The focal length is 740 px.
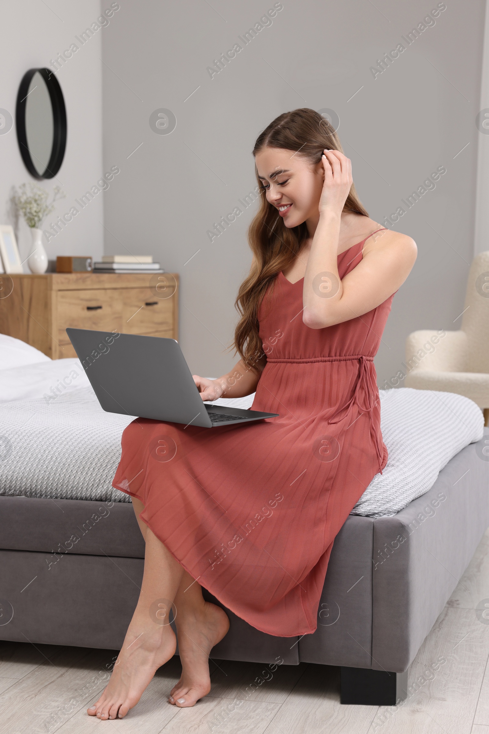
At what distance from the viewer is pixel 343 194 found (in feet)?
4.86

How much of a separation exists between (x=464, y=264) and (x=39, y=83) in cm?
251

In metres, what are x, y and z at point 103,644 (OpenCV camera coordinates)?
(-0.29, 0.57, 1.52)

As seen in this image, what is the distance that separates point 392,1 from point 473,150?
951 mm

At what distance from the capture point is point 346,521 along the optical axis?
1385mm

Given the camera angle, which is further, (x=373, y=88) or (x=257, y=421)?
(x=373, y=88)

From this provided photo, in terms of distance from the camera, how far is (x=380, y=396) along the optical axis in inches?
90.1

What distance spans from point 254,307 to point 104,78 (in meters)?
3.59

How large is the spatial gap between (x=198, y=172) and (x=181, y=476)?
3.52 m

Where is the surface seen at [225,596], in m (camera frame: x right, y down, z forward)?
(-0.04, 0.42, 1.36)

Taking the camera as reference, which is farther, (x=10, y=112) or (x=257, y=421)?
(x=10, y=112)

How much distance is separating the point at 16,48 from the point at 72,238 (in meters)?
1.08

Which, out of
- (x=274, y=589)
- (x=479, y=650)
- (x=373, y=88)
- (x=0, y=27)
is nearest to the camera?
(x=274, y=589)

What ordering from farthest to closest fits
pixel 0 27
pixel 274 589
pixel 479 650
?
pixel 0 27
pixel 479 650
pixel 274 589

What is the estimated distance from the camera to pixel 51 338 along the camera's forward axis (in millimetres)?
3354

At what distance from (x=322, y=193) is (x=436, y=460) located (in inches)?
24.7

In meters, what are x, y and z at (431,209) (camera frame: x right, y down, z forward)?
(1.05, -0.88, 4.15)

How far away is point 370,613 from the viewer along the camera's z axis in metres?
1.37

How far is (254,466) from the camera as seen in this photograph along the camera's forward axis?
1370 millimetres

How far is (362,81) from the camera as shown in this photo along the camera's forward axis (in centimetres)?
420

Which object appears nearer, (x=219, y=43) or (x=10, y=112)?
(x=10, y=112)

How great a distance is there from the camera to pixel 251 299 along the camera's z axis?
1.65 metres

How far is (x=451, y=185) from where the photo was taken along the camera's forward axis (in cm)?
411
